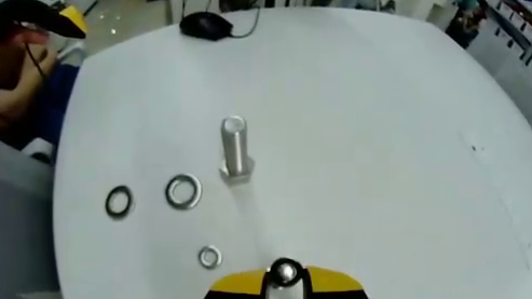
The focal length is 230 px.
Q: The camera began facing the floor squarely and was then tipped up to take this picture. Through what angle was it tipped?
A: about 35°
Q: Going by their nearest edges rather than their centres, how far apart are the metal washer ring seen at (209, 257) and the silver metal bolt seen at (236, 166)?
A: about 2.5 inches
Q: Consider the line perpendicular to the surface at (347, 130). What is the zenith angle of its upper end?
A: about 0°
